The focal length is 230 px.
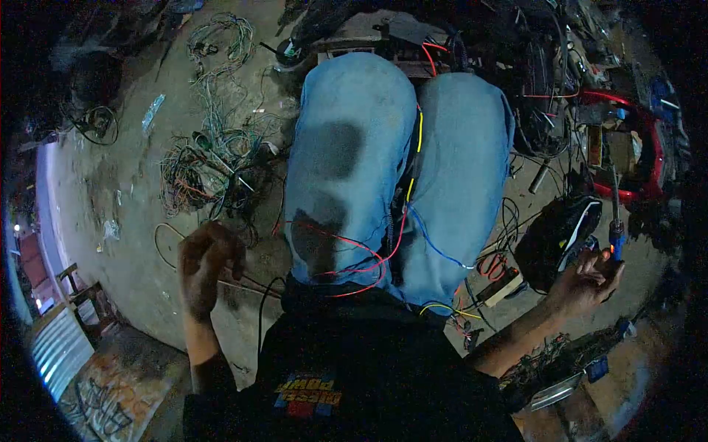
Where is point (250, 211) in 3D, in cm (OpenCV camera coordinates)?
(-31.4, -3.2, 63.5)

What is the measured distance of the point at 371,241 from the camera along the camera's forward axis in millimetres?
314

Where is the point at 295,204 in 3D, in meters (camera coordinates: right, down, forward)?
(-0.072, -0.021, 0.268)

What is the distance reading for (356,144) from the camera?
0.600 feet

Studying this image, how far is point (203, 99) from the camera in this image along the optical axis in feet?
1.759

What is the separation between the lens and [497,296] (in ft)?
1.892

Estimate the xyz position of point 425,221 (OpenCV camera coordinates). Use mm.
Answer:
(81, -1, 250)

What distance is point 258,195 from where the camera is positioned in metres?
0.614

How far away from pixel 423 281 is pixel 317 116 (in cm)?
25.4

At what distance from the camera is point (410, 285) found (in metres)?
0.319

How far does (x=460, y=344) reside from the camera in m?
0.693

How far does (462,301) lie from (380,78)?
0.713 metres

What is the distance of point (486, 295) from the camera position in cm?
63.8

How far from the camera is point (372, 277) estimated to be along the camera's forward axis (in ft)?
1.134
